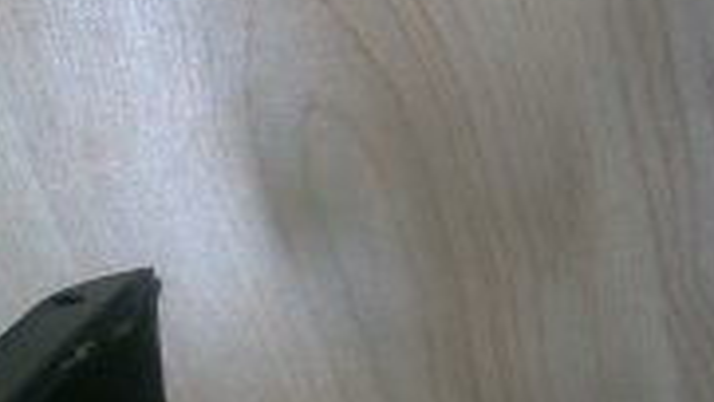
Need depth of the spot at (364, 313) from the camera. Answer: About 14.2 cm.
Find the real distance, not the image one, between the spot at (376, 135) and the spot at (364, 313). Answer: About 2.9 cm.
Judging from the image, how far is the spot at (9, 1) from the spot at (475, 222)? Answer: About 7.9 cm.
Work out how far the spot at (475, 222) is from the camera's viewpoint. Answer: About 13.9 cm.
How far away from the viewer does the spot at (187, 104) sit? Answer: About 13.7 cm.
does the spot at (9, 1) sit further than 10 cm away from the lens Answer: Yes.
How far off is the spot at (325, 9) from whoever took this picture? Answer: About 13.4 cm.
